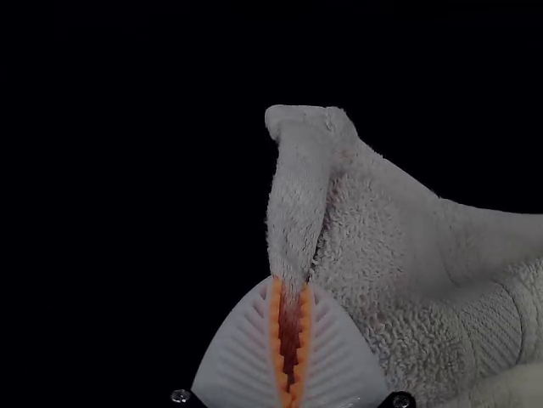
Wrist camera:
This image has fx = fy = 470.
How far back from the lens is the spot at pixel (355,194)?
~15.6 cm

